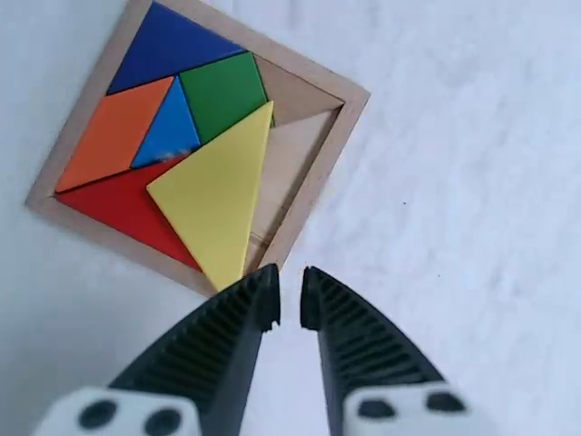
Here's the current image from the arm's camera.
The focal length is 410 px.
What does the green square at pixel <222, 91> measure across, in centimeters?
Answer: 3.5 centimeters
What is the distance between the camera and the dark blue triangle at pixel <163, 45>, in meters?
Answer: 0.190 meters
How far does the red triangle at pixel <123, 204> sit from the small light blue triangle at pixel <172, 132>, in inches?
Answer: 1.6 inches
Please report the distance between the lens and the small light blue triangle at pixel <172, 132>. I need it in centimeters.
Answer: 18.9 centimeters
